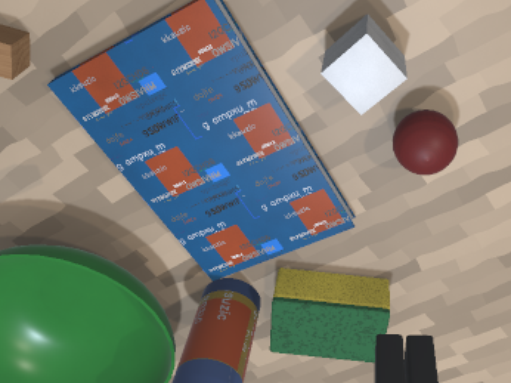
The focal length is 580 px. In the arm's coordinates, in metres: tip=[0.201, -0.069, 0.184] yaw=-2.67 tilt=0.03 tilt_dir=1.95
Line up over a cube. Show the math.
Cube: at (364, 65)
Spot straight below the gripper: (385, 3)
Error right in the image ≈ -0.012 m
Error up in the image ≈ -0.025 m
Image right, in the arm's axes = (cos(yaw), sin(yaw)) = (cos(-2.67), sin(-2.67)) = (-0.891, -0.454)
Image up, in the arm's axes = (-sin(yaw), cos(yaw)) = (0.454, -0.891)
Move = error right · image right + error up · image up = -0.012 · (-0.891, -0.454) + (-0.025) · (0.454, -0.891) = (-0.001, 0.028) m
New position = tip + move = (0.201, -0.069) + (-0.001, 0.028) = (0.200, -0.041) m
Length of the move = √((-0.001)² + 0.028²) = 0.028 m
Lined up to begin with (within 0.02 m)? 0.028 ≥ 0.02, so no
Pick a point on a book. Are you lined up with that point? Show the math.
Book: at (206, 139)
Spot straight below the gripper: (385, 3)
Error right in the image ≈ -0.119 m
Error up in the image ≈ -0.090 m
Image right, in the arm's axes = (cos(yaw), sin(yaw)) = (cos(-2.67), sin(-2.67)) = (-0.891, -0.454)
Image up, in the arm's axes = (-sin(yaw), cos(yaw)) = (0.454, -0.891)
Move = error right · image right + error up · image up = -0.119 · (-0.891, -0.454) + (-0.090) · (0.454, -0.891) = (0.065, 0.134) m
New position = tip + move = (0.201, -0.069) + (0.065, 0.134) = (0.266, 0.065) m
Length of the move = √(0.065² + 0.134²) = 0.149 m
Lined up (within 0.02 m)? 0.149 ≥ 0.02, so no
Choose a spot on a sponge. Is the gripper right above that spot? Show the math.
Sponge: at (328, 314)
Spot straight below the gripper: (385, 3)
Error right in the image ≈ -0.035 m
Error up in the image ≈ -0.226 m
Image right, in the arm's axes = (cos(yaw), sin(yaw)) = (cos(-2.67), sin(-2.67)) = (-0.891, -0.454)
Image up, in the arm's axes = (-sin(yaw), cos(yaw)) = (0.454, -0.891)
Move = error right · image right + error up · image up = -0.035 · (-0.891, -0.454) + (-0.226) · (0.454, -0.891) = (-0.071, 0.217) m
New position = tip + move = (0.201, -0.069) + (-0.071, 0.217) = (0.130, 0.148) m
Length of the move = √((-0.071)² + 0.217²) = 0.228 m
Lined up (within 0.02 m)? 0.228 ≥ 0.02, so no
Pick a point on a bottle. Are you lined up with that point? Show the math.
Bottle: at (211, 368)
Spot straight below the gripper: (385, 3)
Error right in the image ≈ -0.115 m
Error up in the image ≈ -0.229 m
Image right, in the arm's axes = (cos(yaw), sin(yaw)) = (cos(-2.67), sin(-2.67)) = (-0.891, -0.454)
Image up, in the arm's axes = (-sin(yaw), cos(yaw)) = (0.454, -0.891)
Move = error right · image right + error up · image up = -0.115 · (-0.891, -0.454) + (-0.229) · (0.454, -0.891) = (-0.002, 0.256) m
New position = tip + move = (0.201, -0.069) + (-0.002, 0.256) = (0.199, 0.187) m
Length of the move = √((-0.002)² + 0.256²) = 0.256 m
Lined up (within 0.02 m)? 0.256 ≥ 0.02, so no
